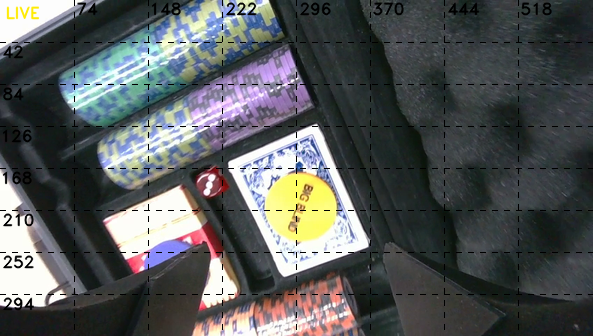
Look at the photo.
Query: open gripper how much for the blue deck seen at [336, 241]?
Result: 6.5 centimeters
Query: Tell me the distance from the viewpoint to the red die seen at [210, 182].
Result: 20.7 centimeters
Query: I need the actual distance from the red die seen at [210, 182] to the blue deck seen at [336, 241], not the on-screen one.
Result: 9.5 centimeters
